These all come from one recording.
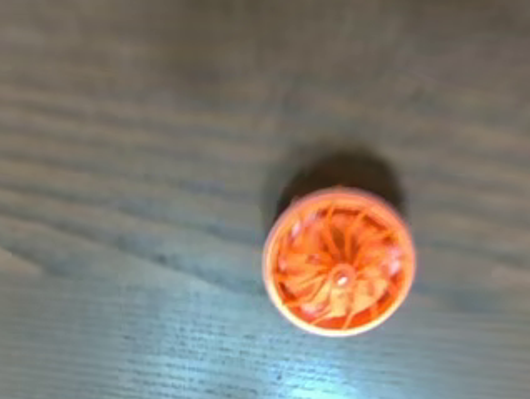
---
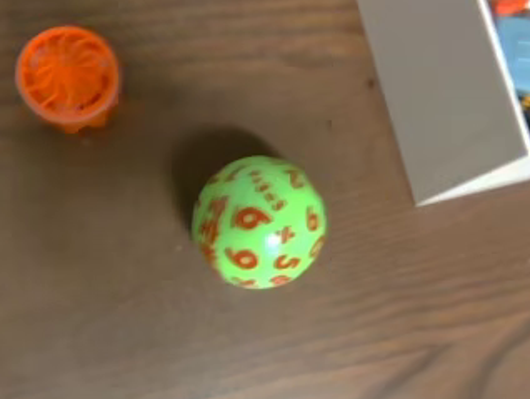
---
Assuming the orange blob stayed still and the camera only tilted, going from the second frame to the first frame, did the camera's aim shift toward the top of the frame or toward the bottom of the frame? toward the top of the frame
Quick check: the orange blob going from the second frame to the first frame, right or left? right
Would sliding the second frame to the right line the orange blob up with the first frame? yes
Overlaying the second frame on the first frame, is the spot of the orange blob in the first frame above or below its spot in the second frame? below
